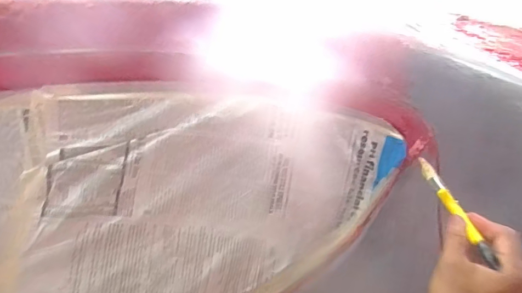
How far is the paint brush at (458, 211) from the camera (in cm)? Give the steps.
Opposite edges: (418, 158), (498, 269)
Physical span parallel to the image plane ≈ 16.2 cm
Span in the image = √((498 − 418)² + (269 − 158)²) = 137 px
Focal length ≈ 390 px
Distance = focal length × physical span ÷ span in the image = 390 × 16.2 ÷ 137 = 46.1 cm
